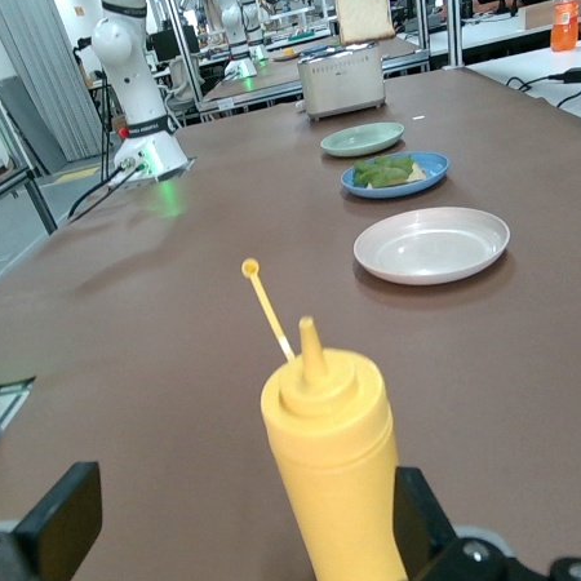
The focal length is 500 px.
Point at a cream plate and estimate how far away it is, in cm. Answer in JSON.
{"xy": [438, 244], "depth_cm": 67.7}
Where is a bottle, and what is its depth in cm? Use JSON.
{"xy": [326, 408], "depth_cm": 22.3}
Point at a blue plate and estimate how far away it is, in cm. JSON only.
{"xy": [434, 163], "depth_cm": 92.6}
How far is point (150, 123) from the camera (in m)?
1.334
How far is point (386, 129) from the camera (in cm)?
119.5
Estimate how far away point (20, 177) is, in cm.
207.1
